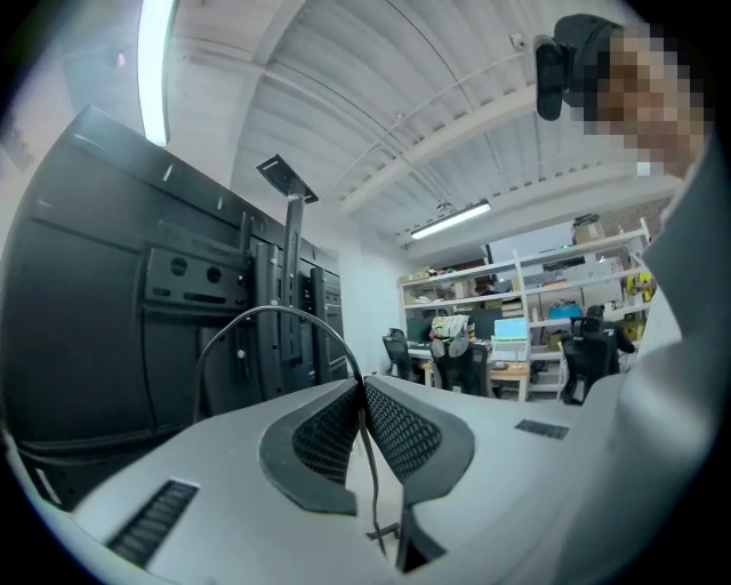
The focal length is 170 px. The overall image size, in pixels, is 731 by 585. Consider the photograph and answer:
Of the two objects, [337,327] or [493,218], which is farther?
[493,218]

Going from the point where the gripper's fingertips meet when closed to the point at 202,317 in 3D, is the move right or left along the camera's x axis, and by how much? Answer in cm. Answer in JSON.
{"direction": "left", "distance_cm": 33.5}

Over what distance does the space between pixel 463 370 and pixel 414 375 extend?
0.939 meters

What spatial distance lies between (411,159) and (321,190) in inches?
48.45

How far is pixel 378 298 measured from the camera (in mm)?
2868

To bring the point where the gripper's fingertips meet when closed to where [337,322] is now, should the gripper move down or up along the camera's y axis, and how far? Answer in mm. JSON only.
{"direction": "down", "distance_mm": 125}

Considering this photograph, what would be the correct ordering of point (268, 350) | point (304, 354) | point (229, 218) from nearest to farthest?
1. point (268, 350)
2. point (229, 218)
3. point (304, 354)

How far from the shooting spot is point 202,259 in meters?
0.244

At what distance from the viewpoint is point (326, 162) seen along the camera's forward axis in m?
1.666

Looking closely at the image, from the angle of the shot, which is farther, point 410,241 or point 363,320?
point 410,241

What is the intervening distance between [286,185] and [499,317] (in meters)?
2.432

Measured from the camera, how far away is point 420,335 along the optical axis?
2.837m

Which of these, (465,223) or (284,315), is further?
(465,223)

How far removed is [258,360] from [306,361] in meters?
0.265

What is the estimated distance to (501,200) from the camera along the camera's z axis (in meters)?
2.107

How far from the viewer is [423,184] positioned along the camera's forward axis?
6.709 ft

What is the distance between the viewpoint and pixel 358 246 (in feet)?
8.826

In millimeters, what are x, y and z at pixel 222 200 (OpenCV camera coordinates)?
(-388, -242, 367)

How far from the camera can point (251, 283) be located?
0.343 metres

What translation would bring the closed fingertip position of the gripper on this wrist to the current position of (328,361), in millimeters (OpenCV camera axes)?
(-118, 181, 411)

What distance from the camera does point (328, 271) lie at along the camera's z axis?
36.01 inches

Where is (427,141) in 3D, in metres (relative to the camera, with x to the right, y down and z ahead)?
(0.632, -1.440, 1.326)

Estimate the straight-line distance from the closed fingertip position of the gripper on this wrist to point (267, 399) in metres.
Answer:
0.329

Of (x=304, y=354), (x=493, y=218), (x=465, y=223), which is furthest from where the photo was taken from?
(x=465, y=223)

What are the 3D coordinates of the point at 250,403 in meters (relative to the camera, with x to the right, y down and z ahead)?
(-0.269, 0.277, 0.325)

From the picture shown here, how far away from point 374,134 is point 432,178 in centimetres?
92.7

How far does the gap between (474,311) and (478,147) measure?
1.954 meters
